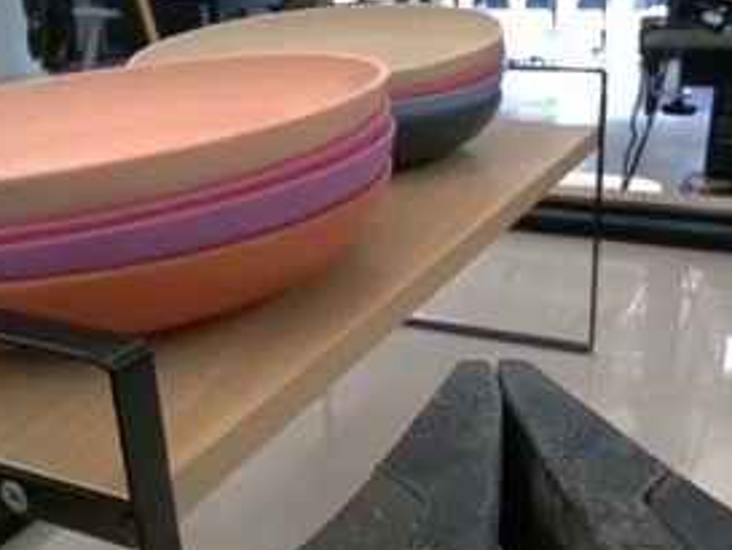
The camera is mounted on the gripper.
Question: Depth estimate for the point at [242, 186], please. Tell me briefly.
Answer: The point at [242, 186] sits 238 millimeters from the camera.

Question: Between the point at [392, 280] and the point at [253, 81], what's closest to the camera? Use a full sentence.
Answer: The point at [392, 280] and the point at [253, 81] differ in depth, and the closer of them is the point at [392, 280].

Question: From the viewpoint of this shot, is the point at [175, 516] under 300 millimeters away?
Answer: yes

